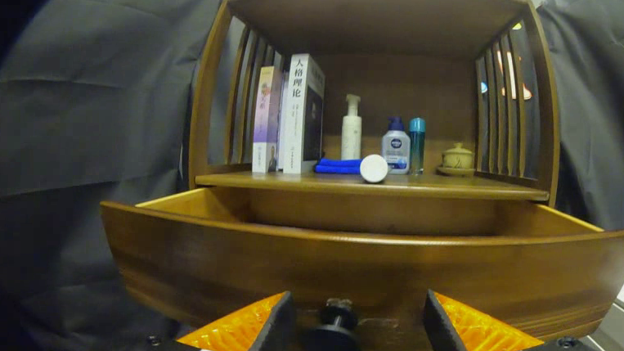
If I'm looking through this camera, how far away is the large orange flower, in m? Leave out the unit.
not in this picture
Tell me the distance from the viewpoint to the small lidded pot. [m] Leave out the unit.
0.50
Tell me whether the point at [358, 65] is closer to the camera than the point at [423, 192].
no
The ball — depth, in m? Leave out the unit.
ball not visible
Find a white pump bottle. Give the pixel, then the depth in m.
[351, 128], 0.57 meters
